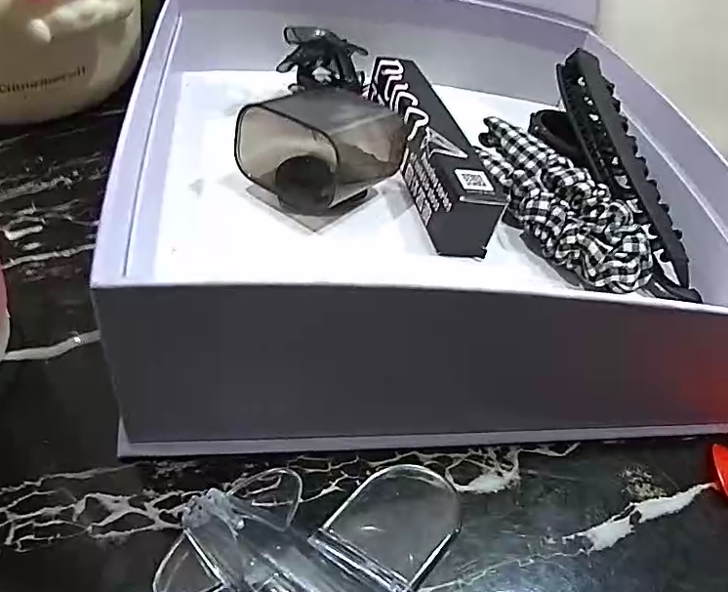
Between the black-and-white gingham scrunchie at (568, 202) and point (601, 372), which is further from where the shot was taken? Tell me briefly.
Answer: It would be the black-and-white gingham scrunchie at (568, 202).
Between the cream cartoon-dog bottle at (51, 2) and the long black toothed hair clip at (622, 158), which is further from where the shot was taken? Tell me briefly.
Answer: It would be the long black toothed hair clip.
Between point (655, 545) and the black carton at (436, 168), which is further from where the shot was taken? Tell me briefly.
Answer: It would be the black carton at (436, 168).
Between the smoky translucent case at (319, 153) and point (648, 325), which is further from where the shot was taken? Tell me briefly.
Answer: It would be the smoky translucent case at (319, 153).
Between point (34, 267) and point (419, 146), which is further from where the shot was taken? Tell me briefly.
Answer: It would be point (419, 146).
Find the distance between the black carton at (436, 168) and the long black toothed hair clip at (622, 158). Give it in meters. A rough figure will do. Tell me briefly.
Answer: That's roughly 0.08 metres.
